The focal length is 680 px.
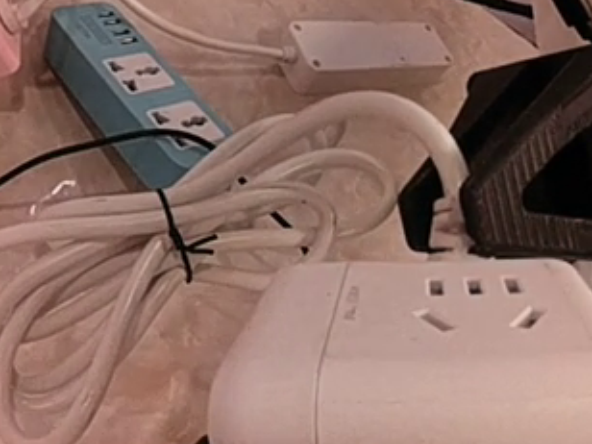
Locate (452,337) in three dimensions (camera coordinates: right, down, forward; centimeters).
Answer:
(2.0, 1.5, 8.5)

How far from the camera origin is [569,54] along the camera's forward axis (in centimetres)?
18.3

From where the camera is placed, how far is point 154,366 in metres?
0.354

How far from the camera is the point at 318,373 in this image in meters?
0.082

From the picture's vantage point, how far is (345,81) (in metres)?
0.519

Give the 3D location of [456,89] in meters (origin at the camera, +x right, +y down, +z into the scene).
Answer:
(0.148, -0.122, 0.607)

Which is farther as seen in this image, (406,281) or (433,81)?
(433,81)

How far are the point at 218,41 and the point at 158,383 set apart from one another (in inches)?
10.20

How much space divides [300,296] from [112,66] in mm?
317

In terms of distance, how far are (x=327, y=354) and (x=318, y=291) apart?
0.057 feet

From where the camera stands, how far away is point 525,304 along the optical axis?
90 millimetres

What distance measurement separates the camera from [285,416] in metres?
0.078

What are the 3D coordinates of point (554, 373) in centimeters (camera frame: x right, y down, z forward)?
(3.0, 1.9, 7.6)

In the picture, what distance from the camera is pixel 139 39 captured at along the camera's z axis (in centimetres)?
40.2

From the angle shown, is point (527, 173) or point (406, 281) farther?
point (527, 173)

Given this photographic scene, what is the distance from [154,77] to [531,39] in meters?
0.527

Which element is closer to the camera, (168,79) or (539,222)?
(539,222)

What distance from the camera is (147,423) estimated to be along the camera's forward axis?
336 millimetres

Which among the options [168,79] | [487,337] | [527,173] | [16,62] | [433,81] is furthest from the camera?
[433,81]

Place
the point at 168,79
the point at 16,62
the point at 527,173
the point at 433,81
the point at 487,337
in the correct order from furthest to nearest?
the point at 433,81
the point at 168,79
the point at 16,62
the point at 527,173
the point at 487,337

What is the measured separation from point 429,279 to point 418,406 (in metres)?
0.027

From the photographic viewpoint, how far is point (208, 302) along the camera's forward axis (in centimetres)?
38.8

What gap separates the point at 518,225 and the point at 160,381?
252 mm
